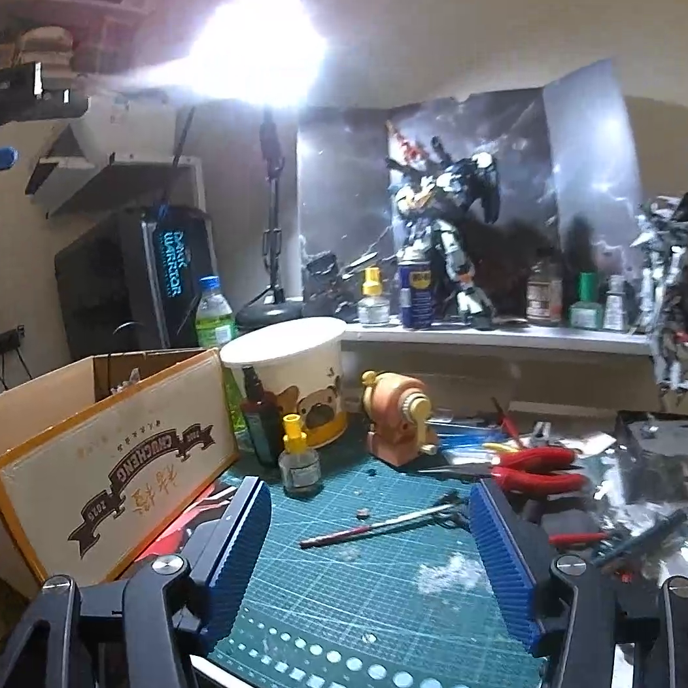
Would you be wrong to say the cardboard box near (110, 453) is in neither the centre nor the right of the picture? No.
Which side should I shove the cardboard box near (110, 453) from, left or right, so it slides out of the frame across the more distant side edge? Left.
